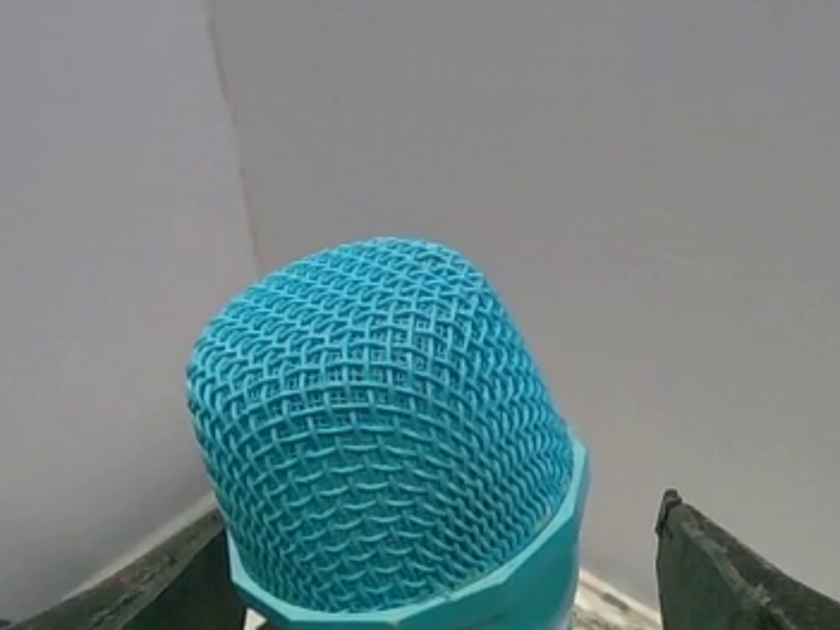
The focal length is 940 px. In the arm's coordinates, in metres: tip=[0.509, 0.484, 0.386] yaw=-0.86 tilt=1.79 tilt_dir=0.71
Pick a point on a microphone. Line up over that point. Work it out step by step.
Microphone: at (400, 473)
Going straight down, the gripper lands at: (451, 529)
Offset right in the image ≈ -0.004 m
Offset up in the image ≈ -0.028 m, after correcting for the viewing angle (in raw pixels, the point is above the landing spot)
Image right, in the arm's axes = (cos(yaw), sin(yaw)) = (cos(-0.86), sin(-0.86)) = (0.652, -0.758)
Image up, in the arm's axes = (-sin(yaw), cos(yaw)) = (0.758, 0.652)
Move = offset right * image right + offset up * image up = -0.004 * (0.652, -0.758) + (-0.028) * (0.758, 0.652) = (-0.024, -0.015) m
Target = tip + move = (0.509, 0.484) + (-0.024, -0.015) = (0.485, 0.469) m
Length of the move = sqrt((-0.024)^2 + (-0.015)^2) = 0.028 m
Already lined up (within 0.02 m)? 0.028 >= 0.02, so no
